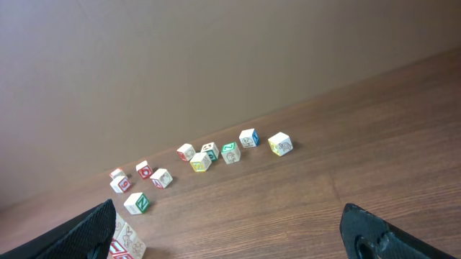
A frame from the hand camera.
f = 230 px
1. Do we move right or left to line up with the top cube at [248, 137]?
right
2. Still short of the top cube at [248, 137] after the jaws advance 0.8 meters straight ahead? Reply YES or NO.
NO
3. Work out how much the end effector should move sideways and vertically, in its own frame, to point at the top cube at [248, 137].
right by 0.041 meters, then down by 0.151 meters
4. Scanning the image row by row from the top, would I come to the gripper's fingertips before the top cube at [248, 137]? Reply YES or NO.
NO
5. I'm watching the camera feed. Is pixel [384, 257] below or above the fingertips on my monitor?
below
